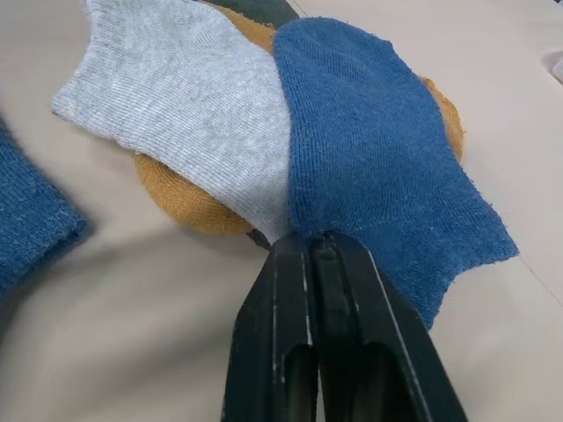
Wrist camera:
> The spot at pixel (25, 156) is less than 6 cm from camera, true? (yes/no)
No.
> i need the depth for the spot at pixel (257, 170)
Roughly 9.8 cm.
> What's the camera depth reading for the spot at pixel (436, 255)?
Roughly 10.6 cm.
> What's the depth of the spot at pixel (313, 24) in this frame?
Roughly 14.9 cm.
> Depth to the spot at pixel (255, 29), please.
Roughly 14.7 cm.
